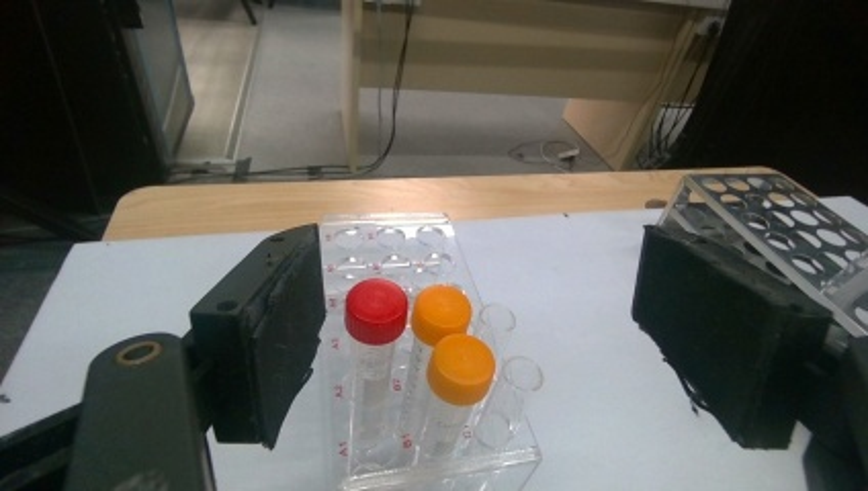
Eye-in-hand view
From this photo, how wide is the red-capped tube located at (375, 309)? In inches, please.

0.8 in

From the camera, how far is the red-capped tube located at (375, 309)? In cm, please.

14.6 cm

